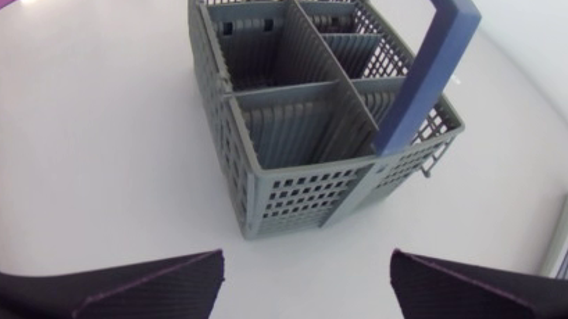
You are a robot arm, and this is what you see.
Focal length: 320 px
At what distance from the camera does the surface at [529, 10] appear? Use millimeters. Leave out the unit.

454

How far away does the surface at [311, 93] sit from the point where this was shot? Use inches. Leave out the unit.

8

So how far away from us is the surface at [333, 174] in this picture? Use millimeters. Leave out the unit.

174

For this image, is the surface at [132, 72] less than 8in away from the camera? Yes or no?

No.

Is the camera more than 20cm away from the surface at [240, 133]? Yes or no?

No.

